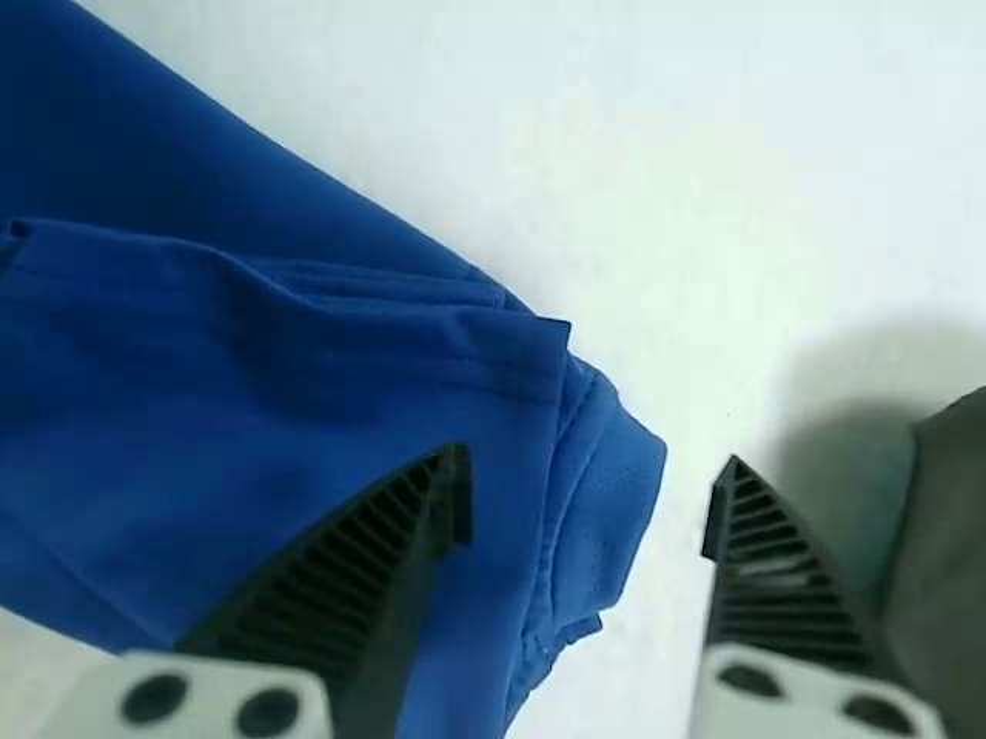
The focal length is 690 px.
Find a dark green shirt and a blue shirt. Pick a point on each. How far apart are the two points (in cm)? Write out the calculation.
Dark green shirt: pixel (948, 508), depth ≈ 15.6 cm
Blue shirt: pixel (308, 385), depth ≈ 14.1 cm
Difference in the image plane ≈ 14.1 cm
Depth difference = 15.6 − 14.1 = 1.5 cm
Total distance = √(difference in the image plane² + depth difference²) = √(14.1² + 1.5²) = 14.2 cm
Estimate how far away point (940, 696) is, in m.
0.158
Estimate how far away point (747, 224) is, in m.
0.187
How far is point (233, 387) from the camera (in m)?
0.142
